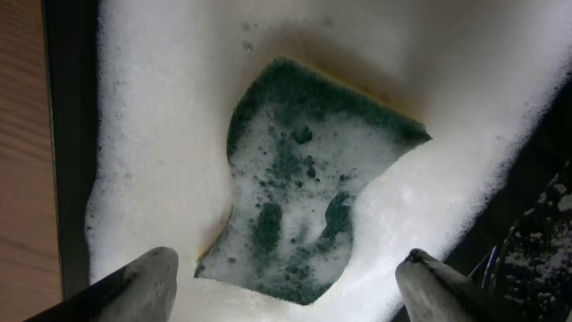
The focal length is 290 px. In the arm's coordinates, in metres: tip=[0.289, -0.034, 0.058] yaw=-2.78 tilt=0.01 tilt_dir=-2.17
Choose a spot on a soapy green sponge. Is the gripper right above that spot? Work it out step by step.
Soapy green sponge: pixel (304, 179)
Where the gripper would land: (284, 198)
Offset right in the picture ~ 0.008 m
Offset up in the picture ~ 0.010 m
Picture right, in the arm's axes = (cos(yaw), sin(yaw)) = (cos(-2.78), sin(-2.78)) = (-0.935, -0.354)
Picture up, in the arm's axes = (-sin(yaw), cos(yaw)) = (0.354, -0.935)
Move = offset right * picture right + offset up * picture up = 0.008 * (-0.935, -0.354) + 0.010 * (0.354, -0.935) = (-0.004, -0.012) m
New position = tip + move = (0.289, -0.034) + (-0.004, -0.012) = (0.285, -0.046) m
Distance to move = sqrt((-0.004)**2 + (-0.012)**2) = 0.013 m
Lined up (within 0.02 m)? 0.013 < 0.02, so yes
